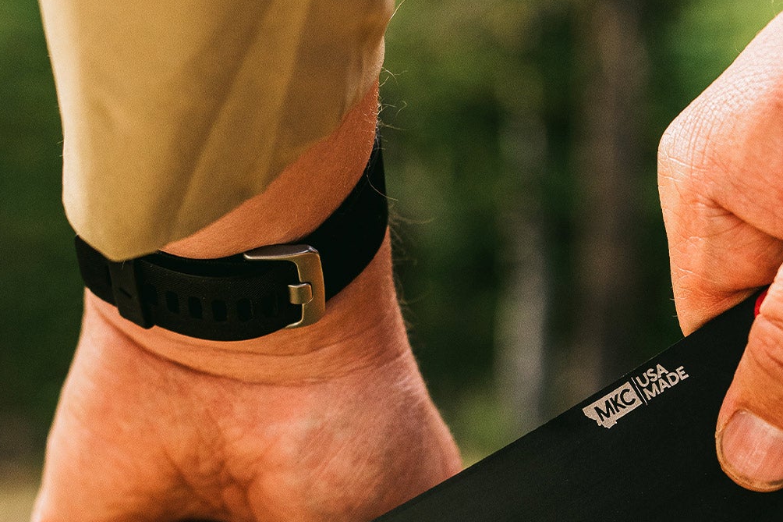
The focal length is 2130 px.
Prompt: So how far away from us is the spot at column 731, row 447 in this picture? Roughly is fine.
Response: Approximately 18 in.

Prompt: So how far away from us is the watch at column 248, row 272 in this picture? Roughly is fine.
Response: Approximately 20 in.

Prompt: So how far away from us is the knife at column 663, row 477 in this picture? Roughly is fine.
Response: Approximately 18 in.

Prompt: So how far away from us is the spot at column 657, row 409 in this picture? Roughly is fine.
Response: Approximately 18 in.

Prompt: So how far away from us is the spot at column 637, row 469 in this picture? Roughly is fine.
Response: Approximately 18 in.

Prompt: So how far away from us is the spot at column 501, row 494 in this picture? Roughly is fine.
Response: Approximately 19 in.

